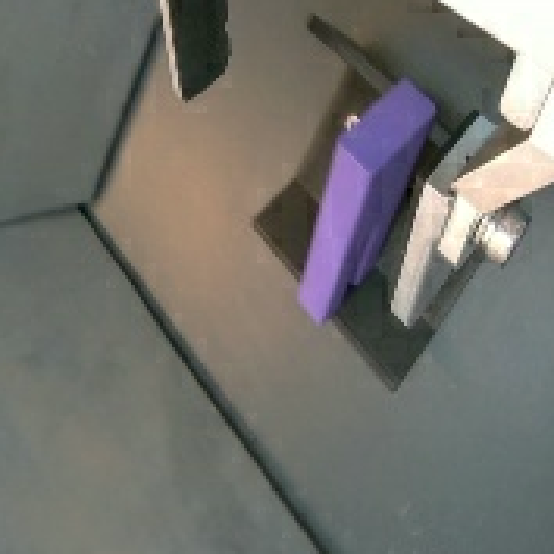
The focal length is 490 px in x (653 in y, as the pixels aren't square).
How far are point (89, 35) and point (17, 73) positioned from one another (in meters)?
0.063

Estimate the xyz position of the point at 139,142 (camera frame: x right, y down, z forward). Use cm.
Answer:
(-11.6, -8.5, 40.8)

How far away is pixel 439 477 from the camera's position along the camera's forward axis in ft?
1.025

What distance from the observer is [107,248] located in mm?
442

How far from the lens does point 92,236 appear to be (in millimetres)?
437

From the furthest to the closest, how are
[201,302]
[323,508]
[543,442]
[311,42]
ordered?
[201,302]
[323,508]
[311,42]
[543,442]

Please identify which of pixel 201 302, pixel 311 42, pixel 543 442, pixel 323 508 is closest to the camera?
pixel 543 442

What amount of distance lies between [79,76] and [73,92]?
12 mm

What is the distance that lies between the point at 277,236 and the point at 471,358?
0.431ft

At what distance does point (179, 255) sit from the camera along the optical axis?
39.8 cm

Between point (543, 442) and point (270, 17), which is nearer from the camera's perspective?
point (543, 442)

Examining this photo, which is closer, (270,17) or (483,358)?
(483,358)

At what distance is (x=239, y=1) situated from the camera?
1.143ft

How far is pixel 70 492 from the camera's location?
360 millimetres

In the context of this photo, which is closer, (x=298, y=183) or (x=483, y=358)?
(x=483, y=358)

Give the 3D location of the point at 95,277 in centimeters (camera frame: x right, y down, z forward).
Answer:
(-15.8, 0.0, 42.2)

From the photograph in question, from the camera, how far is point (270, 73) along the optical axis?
1.123ft

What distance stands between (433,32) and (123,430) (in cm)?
30.3

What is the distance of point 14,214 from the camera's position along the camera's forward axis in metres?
0.435

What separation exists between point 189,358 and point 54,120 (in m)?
0.187

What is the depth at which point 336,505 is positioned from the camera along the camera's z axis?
0.351m

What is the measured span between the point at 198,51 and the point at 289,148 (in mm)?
189

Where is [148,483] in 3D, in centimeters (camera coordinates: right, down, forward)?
(-9.5, 11.5, 36.3)
